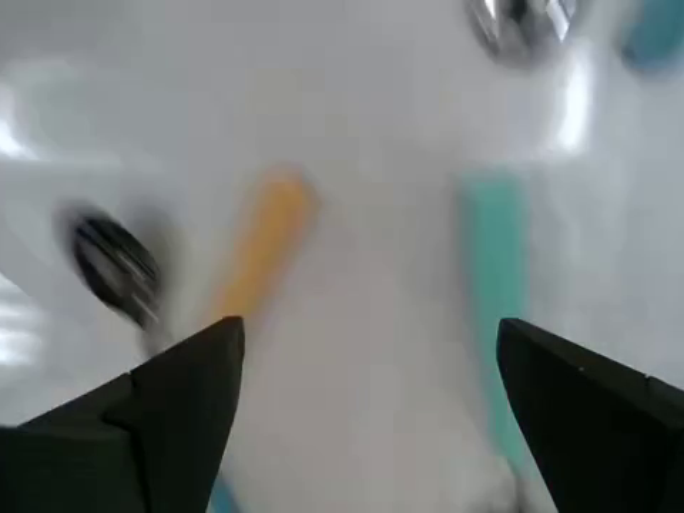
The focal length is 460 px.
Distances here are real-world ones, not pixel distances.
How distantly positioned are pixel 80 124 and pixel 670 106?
0.230 metres

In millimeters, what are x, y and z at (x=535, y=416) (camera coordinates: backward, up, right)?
(-90, -31, 38)

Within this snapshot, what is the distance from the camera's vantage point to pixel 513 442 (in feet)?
0.634

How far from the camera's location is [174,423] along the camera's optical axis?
0.068m

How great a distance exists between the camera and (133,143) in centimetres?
19.3

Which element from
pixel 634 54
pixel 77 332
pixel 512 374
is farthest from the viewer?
pixel 77 332

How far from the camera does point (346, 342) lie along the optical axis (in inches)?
7.73

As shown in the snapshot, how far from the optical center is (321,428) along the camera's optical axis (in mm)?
206

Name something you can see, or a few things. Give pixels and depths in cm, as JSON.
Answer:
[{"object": "teal handle", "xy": [493, 244], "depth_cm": 17.9}, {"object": "orange-handled spoon", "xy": [268, 227], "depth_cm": 19.1}]

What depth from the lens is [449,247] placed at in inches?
7.17

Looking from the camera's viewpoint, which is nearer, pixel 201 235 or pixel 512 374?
pixel 512 374

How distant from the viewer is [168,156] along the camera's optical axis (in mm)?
192

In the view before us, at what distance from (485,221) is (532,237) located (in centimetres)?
1.9

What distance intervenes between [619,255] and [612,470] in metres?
0.125

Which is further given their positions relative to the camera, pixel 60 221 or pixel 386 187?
pixel 60 221

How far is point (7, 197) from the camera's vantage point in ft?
0.679

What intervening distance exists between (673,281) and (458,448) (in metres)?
0.106

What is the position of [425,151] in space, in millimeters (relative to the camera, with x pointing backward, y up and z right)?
(-177, 40, 32)
